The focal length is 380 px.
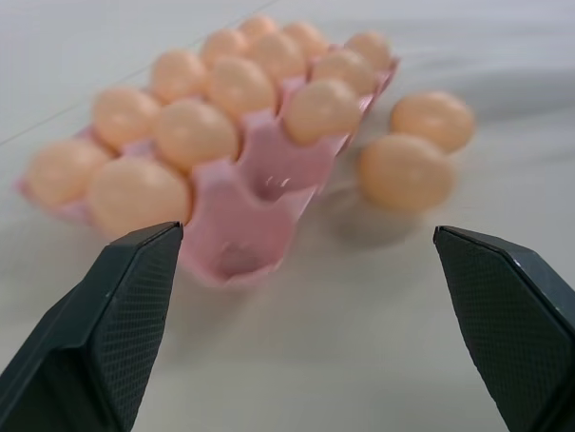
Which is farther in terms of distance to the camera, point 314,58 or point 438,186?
point 314,58

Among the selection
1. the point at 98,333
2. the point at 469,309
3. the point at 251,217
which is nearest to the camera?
the point at 98,333

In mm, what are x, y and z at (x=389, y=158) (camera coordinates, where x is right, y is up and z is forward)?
(49, 28, 180)

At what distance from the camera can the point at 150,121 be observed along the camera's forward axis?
0.182 meters

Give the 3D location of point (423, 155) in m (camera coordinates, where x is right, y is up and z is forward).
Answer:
(0.062, 0.028, 0.172)

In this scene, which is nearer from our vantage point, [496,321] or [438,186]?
[496,321]

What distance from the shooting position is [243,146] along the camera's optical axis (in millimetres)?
186

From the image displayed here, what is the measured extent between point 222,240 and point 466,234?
0.330 feet

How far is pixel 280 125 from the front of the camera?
192 millimetres

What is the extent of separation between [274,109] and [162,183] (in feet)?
0.262

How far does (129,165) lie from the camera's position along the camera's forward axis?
15.2 cm

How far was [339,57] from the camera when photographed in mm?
216

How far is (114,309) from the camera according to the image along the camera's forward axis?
0.204ft

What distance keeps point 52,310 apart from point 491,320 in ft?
0.271

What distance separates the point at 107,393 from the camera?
2.40 inches

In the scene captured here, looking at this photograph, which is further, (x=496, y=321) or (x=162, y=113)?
(x=162, y=113)

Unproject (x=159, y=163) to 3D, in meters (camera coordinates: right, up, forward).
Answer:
(-0.056, 0.023, 0.163)

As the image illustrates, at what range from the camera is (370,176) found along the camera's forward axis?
0.618 feet

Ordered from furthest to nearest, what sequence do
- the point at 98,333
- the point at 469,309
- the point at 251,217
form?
the point at 251,217 > the point at 469,309 > the point at 98,333

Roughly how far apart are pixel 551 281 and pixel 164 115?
0.518ft

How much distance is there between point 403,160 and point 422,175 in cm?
1.1

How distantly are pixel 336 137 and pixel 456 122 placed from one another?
0.066m

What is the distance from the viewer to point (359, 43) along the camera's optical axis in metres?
0.251
